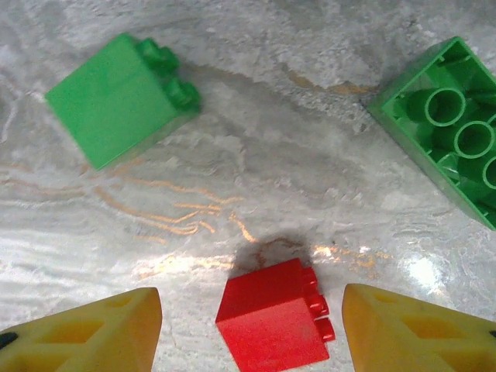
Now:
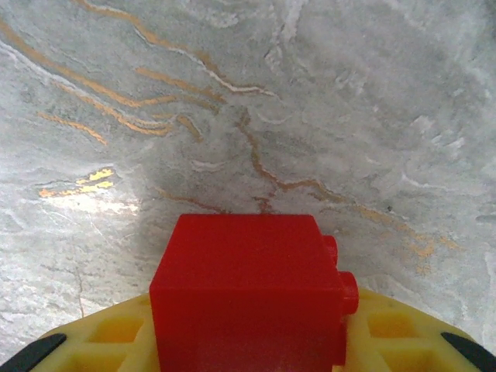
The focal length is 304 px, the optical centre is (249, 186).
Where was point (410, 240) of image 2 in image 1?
[356, 258]
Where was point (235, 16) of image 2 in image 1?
[213, 168]
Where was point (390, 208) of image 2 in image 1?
[334, 242]
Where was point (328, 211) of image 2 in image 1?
[297, 252]
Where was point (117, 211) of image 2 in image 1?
[180, 277]
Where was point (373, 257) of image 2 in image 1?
[336, 274]
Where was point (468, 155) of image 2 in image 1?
[368, 201]
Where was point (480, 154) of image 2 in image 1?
[376, 199]
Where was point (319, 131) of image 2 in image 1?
[275, 210]
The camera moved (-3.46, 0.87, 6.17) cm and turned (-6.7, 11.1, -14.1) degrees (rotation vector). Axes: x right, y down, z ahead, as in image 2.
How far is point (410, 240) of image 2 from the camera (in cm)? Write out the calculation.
Match in image 1: (356, 258)
Lens distortion: small
Without the rotation = (356, 258) rotated by (6.7, -11.1, 14.1) degrees = (277, 235)
Parallax in x = 277 - 410 = -133 px
Pixels from centre = 277 - 249 = 28 px
Depth = (focal length * move right - pixels from centre * move ahead) / parallax = (304 * (-3.46) - 28 * 6.17) / (-133) = (-1051.84 - 172.76) / (-133) = -1224.6 / (-133) = 9.2 cm
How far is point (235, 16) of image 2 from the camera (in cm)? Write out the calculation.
Match in image 1: (213, 168)
Lens distortion: small
Without the rotation = (213, 168) rotated by (6.7, -11.1, 14.1) degrees = (161, 114)
Parallax in y = 114 - 16 = 98 px
Pixels from centre = 114 - 186 = -72 px
Depth = (focal length * move down - pixels from centre * move ahead) / parallax = (304 * 0.87 - (-72) * 6.17) / 98 = (264.48 - (-444.24)) / 98 = 708.72 / 98 = 7.2 cm
